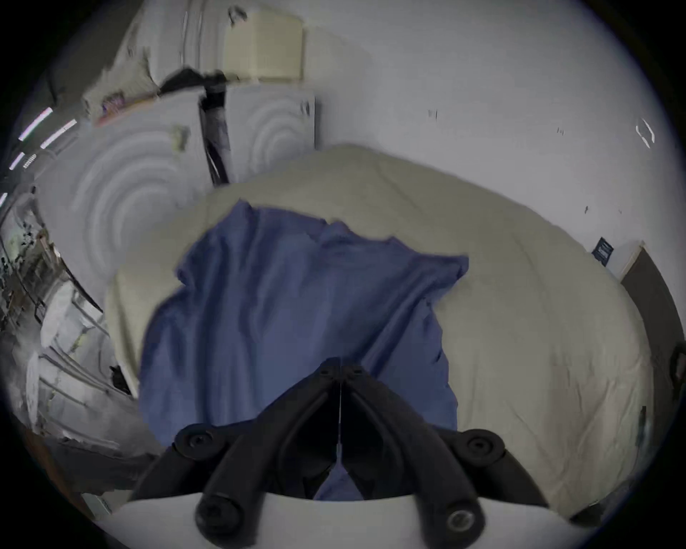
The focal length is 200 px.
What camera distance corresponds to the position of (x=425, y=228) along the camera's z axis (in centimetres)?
37.2

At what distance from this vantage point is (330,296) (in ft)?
0.79

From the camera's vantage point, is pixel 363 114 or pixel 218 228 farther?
pixel 363 114

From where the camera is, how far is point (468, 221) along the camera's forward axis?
1.395 ft

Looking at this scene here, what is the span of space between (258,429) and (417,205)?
0.50 m

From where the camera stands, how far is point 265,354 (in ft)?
0.62

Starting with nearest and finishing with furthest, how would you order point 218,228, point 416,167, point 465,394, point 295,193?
point 465,394
point 218,228
point 295,193
point 416,167

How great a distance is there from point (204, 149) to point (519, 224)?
41.20 inches

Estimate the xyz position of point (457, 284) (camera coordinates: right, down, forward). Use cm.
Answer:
(17.1, 1.4, 27.4)

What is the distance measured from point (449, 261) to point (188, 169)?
0.72 meters

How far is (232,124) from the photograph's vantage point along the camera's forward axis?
50.0cm

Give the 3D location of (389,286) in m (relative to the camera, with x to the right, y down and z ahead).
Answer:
(0.060, 0.015, 0.256)

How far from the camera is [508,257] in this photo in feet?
1.10

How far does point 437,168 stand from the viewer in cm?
87.1

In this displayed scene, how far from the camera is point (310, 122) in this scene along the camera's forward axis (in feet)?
2.80

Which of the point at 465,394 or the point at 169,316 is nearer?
the point at 465,394

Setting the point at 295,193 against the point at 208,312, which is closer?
the point at 208,312

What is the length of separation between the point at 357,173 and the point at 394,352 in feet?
1.82

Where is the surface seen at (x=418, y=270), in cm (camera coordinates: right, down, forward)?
(10.5, -0.8, 27.1)

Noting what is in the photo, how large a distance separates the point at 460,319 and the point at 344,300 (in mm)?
153

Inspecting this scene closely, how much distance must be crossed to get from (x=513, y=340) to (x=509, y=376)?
0.06 m

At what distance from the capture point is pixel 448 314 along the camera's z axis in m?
0.24

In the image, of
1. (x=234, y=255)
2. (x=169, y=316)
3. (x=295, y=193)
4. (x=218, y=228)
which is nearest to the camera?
(x=169, y=316)
